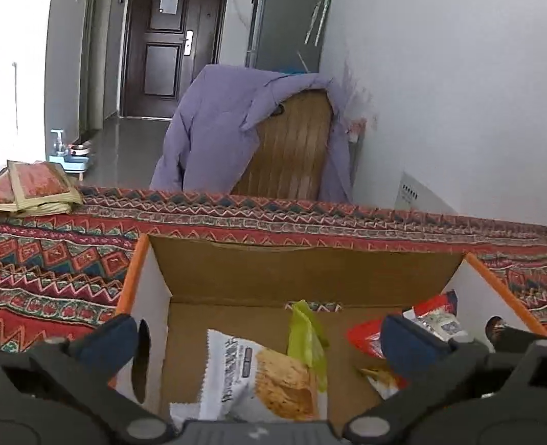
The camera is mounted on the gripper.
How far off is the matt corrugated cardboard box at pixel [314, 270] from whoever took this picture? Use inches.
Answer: 14.0
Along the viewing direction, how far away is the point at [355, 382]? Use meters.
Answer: 0.290
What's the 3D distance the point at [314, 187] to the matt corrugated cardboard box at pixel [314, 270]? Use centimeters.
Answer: 85.4
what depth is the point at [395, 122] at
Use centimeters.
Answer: 166.8
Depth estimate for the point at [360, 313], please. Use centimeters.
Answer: 37.4
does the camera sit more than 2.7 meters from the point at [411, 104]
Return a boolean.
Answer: False
